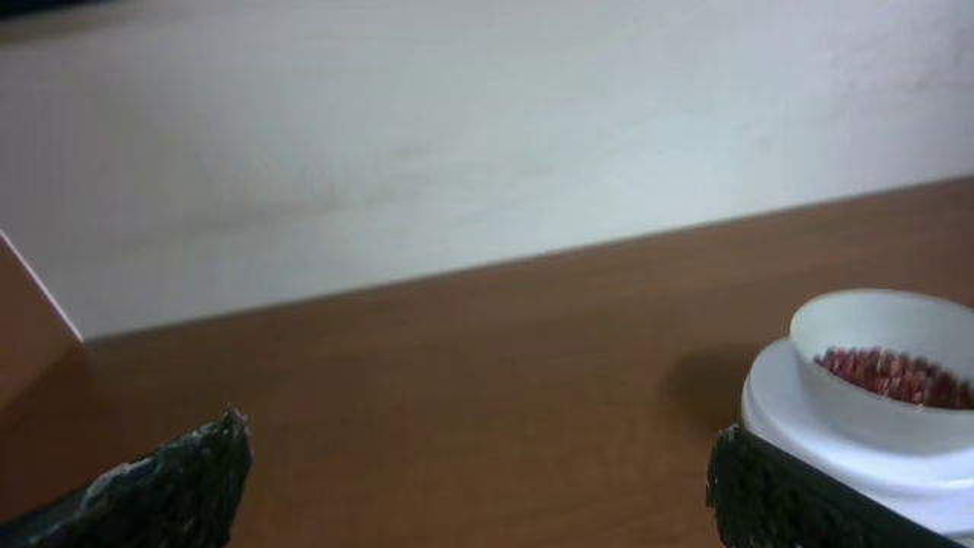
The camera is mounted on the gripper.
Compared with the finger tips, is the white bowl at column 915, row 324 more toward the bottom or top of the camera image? top
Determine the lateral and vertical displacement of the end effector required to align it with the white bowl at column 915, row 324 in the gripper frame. 29.6 cm right; 10.7 cm down
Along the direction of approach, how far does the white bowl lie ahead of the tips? 21.8 cm
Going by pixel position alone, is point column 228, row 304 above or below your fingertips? above
